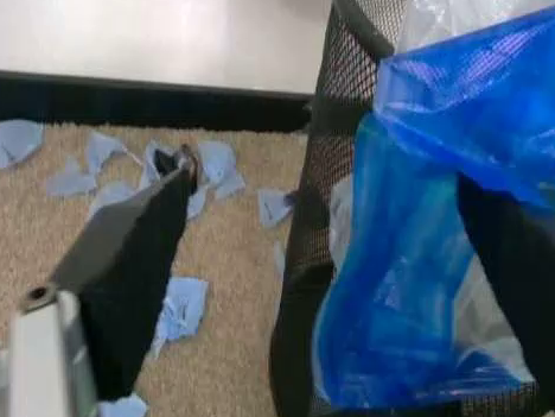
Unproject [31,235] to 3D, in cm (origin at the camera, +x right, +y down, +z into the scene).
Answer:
(-23.9, 2.0, 38.1)

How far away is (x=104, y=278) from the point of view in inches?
3.31

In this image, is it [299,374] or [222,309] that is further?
[222,309]

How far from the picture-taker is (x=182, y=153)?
472mm

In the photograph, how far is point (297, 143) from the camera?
0.551m

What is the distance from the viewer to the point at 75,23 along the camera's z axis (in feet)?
1.367

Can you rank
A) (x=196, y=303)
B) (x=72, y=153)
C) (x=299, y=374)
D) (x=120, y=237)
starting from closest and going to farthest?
(x=120, y=237) → (x=299, y=374) → (x=196, y=303) → (x=72, y=153)

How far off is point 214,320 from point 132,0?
0.273m

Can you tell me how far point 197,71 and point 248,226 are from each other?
6.41 inches

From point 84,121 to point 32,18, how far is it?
0.099 meters

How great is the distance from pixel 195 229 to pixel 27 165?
7.41 inches

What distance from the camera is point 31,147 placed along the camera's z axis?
1.430ft

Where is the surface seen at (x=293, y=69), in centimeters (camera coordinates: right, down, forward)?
(2.3, -14.2, 51.5)

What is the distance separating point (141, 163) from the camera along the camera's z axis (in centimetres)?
45.7

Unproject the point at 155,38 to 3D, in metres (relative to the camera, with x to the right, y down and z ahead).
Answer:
(-0.141, -0.149, 0.447)

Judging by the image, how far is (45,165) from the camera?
16.85 inches

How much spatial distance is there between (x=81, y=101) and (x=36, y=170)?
0.259 feet

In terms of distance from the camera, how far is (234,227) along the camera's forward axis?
1.454ft

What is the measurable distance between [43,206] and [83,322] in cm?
37.9

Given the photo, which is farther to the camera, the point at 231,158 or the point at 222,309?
the point at 231,158

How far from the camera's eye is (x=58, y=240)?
15.14 inches

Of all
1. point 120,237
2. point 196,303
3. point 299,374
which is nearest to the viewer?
point 120,237

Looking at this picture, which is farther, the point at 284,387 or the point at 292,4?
the point at 292,4
